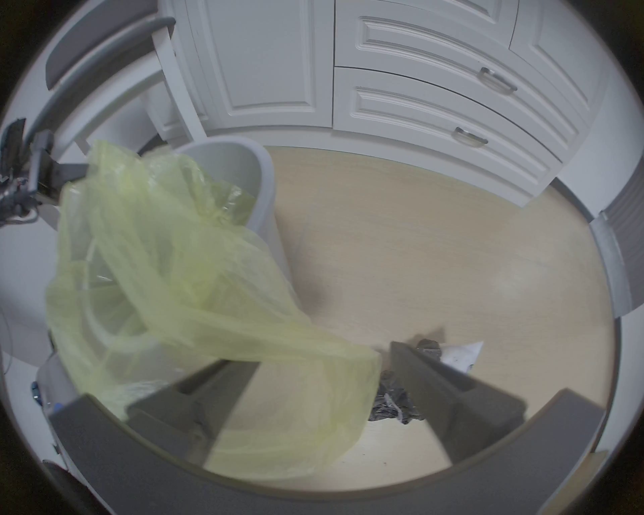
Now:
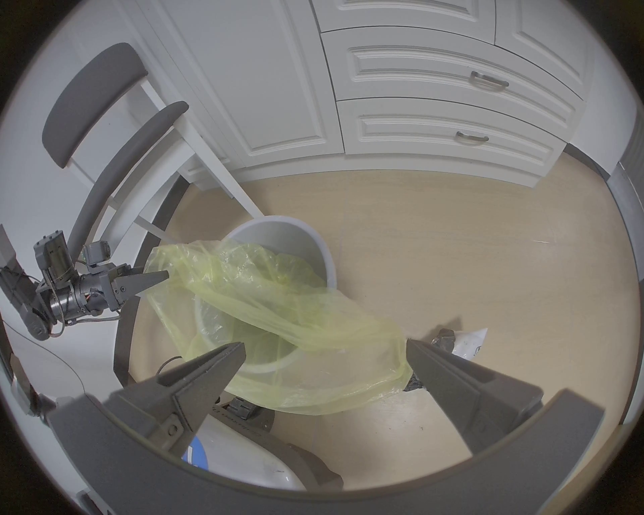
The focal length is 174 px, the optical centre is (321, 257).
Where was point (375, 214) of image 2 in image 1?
[354, 195]
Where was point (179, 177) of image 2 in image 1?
[155, 134]
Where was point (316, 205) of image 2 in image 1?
[289, 176]
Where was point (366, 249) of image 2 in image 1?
[337, 231]
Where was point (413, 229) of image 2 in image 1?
[395, 218]
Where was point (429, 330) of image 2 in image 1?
[406, 339]
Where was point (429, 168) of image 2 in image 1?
[420, 163]
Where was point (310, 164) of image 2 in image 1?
[292, 136]
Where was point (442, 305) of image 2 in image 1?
[423, 310]
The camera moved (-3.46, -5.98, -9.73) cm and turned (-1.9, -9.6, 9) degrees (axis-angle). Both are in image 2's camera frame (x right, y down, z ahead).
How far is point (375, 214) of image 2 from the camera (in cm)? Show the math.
Same point in image 1: (354, 195)
Lens distortion: small
With the camera's turn undone = (354, 195) rotated by (1.9, 9.6, -9) degrees = (375, 179)
Parallax in y = 179 - 214 = -35 px
Pixels from centre = 179 - 257 = -78 px
Depth = (focal length · move down - pixels from centre · move ahead) / parallax = (174 · (-5.98) - (-78) · (-9.73)) / (-35) = (-1040.52 - 758.94) / (-35) = -1799.46 / (-35) = 51.4 cm
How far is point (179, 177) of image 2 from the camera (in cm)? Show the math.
Same point in image 1: (155, 134)
Lens distortion: too large to triangulate
Depth ≈ 81.9 cm
